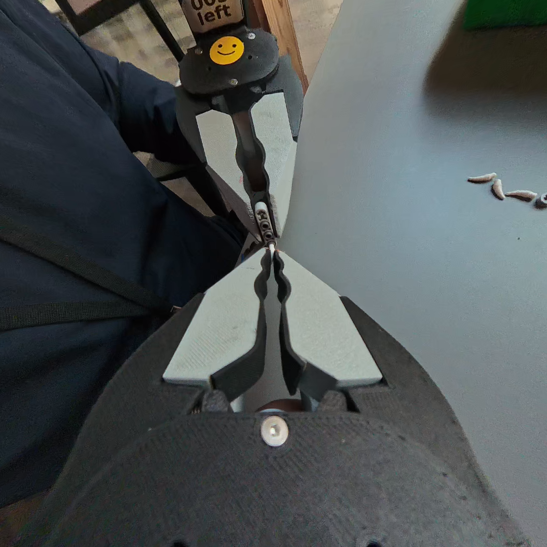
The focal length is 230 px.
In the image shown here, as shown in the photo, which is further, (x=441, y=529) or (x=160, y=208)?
(x=160, y=208)

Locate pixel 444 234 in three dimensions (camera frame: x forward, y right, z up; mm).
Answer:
(150, 111, 25)

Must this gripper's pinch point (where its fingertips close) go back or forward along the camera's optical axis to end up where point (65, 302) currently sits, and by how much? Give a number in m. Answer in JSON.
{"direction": "forward", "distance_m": 0.030}

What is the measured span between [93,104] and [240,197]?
0.21 meters

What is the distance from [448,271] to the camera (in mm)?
143

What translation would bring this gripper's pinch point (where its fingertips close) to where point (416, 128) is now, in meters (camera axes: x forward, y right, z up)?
(0.027, 0.112, 0.099)

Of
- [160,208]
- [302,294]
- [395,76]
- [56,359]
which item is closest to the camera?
[302,294]

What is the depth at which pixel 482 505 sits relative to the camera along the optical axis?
4.3cm

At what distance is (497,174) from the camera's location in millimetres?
149

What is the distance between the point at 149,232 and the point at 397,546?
26.9 cm

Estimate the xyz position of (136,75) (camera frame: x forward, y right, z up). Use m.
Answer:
(0.294, -0.175, 0.253)

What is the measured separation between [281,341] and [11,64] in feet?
0.91

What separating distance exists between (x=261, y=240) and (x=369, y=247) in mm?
78

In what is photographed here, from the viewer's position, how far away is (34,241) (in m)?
0.17

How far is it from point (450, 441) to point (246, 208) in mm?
135

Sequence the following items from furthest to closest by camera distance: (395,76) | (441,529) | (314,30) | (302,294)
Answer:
(314,30), (395,76), (302,294), (441,529)

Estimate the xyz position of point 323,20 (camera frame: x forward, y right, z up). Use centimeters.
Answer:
(146.8, 32.0, 161.5)

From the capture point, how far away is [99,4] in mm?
449

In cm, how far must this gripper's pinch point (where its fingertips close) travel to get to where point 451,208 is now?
12.3

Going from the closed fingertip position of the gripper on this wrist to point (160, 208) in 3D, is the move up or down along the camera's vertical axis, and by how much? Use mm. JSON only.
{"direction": "up", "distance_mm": 59}

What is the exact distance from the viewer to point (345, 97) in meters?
0.21

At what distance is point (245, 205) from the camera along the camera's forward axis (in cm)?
14.5

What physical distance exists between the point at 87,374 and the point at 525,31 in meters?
0.44

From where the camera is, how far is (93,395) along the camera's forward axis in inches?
7.89

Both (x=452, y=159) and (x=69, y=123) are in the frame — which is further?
(x=69, y=123)

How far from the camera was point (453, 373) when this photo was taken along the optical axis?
0.13 m
